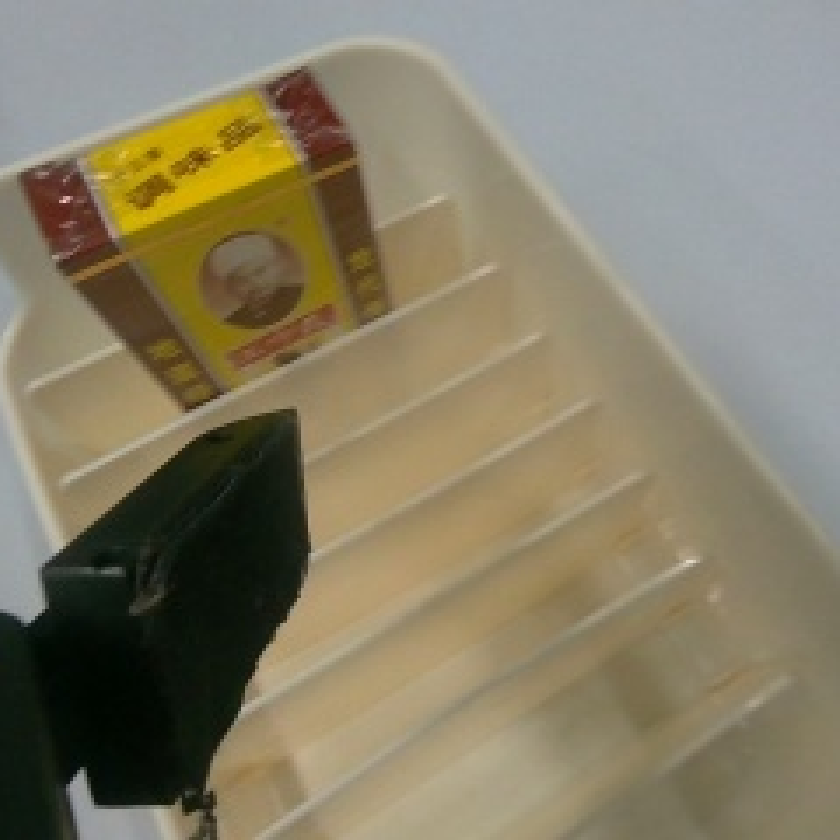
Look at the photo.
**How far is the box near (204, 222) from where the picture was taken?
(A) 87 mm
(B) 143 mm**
(B)

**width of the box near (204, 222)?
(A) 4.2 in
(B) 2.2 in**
(B)

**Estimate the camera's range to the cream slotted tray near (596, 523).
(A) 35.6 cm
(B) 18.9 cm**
(B)

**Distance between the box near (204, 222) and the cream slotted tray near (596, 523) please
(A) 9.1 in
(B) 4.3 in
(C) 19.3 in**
(B)

